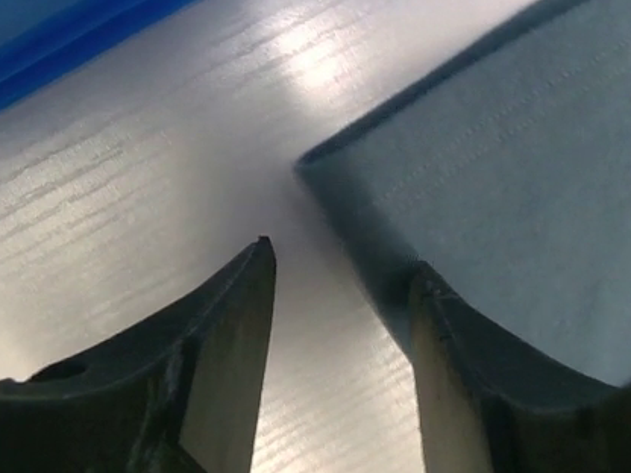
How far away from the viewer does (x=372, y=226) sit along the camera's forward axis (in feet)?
0.51

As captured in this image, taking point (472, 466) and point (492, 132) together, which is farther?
point (492, 132)

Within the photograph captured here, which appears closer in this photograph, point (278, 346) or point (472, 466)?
point (472, 466)

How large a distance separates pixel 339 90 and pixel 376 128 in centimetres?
1.3

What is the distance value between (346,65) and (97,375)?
0.10 m

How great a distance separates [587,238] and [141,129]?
0.12 m

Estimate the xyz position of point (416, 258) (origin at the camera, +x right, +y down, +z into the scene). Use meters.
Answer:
(0.027, 0.006, 0.157)

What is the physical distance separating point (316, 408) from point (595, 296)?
0.09m

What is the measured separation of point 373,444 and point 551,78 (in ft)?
0.37

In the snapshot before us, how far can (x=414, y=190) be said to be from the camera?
153 mm

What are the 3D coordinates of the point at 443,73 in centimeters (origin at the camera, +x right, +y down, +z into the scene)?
(3.3, -4.2, 14.9)

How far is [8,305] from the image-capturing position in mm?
149

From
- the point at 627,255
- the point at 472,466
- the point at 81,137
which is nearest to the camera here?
the point at 472,466

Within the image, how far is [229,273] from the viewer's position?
13.6cm

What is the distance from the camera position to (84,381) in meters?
0.08

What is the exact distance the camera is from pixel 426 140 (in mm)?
149

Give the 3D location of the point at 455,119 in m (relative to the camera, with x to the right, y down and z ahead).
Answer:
(0.036, -0.030, 0.148)

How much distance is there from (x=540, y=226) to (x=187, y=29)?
105mm

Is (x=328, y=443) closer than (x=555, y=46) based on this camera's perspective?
No

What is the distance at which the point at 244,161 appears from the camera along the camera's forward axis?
5.85 inches

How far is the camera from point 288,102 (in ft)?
0.48

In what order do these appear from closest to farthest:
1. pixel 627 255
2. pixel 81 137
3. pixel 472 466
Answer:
1. pixel 472 466
2. pixel 81 137
3. pixel 627 255

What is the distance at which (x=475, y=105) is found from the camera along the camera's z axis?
0.15 metres
